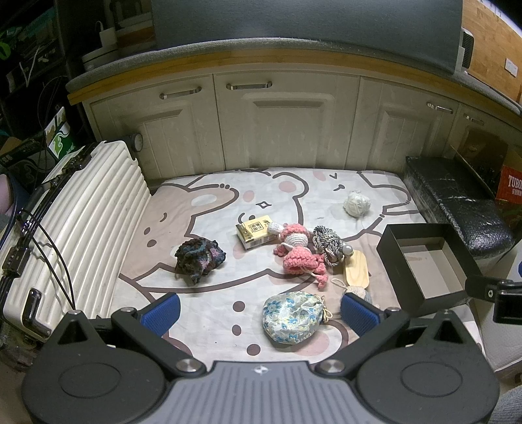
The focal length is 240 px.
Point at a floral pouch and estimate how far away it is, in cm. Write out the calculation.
Pixel: (292, 317)
Edges: (265, 330), (322, 299)
Size in the image = sqrt((322 - 265)^2 + (330 - 299)^2) = 65 px
Actual size: about 9.9 cm
Depth = focal length * actual size / size in the image = 240 * 9.9 / 65 = 36.6 cm
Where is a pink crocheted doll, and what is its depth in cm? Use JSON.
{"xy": [294, 236], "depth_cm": 45.4}
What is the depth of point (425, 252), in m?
0.44
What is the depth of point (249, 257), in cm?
47.0
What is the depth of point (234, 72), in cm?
45.5
